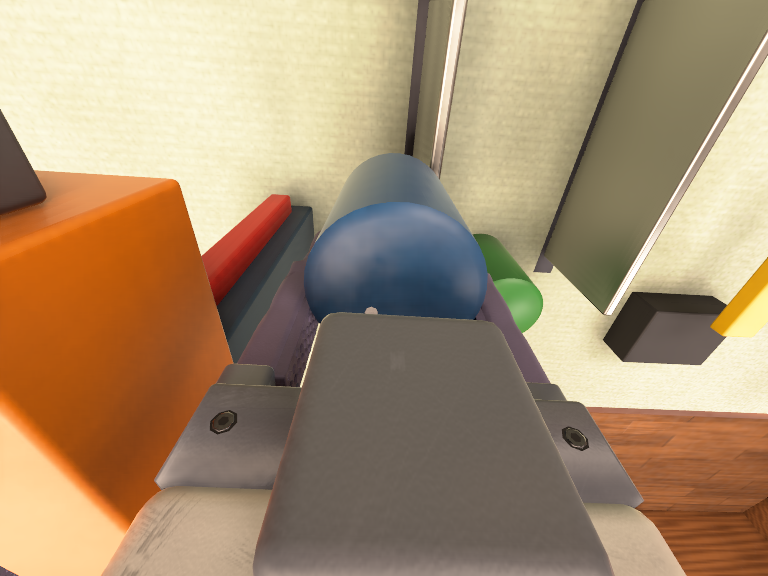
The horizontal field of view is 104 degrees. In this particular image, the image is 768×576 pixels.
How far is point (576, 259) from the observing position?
0.245m

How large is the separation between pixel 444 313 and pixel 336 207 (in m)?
0.052

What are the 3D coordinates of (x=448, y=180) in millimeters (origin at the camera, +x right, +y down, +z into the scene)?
(55, -92, 255)

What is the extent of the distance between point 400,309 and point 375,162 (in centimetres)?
7.7

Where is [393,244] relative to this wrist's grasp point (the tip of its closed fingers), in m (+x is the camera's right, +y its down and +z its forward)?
(-0.001, 0.010, -0.081)

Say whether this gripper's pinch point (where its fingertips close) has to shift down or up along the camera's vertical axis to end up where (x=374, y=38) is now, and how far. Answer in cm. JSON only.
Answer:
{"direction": "up", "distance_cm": 14.8}

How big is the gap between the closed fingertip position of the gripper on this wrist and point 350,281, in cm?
7.8

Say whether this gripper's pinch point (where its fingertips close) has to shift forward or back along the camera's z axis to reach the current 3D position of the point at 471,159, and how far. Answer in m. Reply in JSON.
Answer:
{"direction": "forward", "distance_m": 0.078}

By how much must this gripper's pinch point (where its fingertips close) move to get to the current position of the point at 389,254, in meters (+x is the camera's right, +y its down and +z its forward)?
(-0.002, 0.013, -0.079)

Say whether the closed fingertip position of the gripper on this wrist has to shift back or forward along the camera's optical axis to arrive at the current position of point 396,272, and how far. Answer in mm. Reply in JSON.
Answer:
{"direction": "back", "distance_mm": 76}

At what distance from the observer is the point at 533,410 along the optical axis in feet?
0.122

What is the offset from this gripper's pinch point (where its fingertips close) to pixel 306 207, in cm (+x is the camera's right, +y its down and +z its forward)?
(-7.2, -4.8, 9.7)

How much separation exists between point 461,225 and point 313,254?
0.045 m

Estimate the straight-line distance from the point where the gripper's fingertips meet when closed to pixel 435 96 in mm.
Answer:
80

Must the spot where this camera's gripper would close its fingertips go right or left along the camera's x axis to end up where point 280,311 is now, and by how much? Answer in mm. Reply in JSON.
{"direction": "left", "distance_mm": 38}

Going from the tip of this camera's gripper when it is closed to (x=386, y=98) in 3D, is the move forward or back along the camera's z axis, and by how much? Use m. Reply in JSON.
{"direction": "forward", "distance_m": 0.055}

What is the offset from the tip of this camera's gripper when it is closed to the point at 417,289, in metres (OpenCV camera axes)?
(0.007, 0.023, -0.073)

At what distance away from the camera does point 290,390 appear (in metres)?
0.063

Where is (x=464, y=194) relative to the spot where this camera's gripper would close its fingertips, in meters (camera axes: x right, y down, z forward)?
(0.067, -0.059, 0.094)

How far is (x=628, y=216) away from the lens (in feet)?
0.645
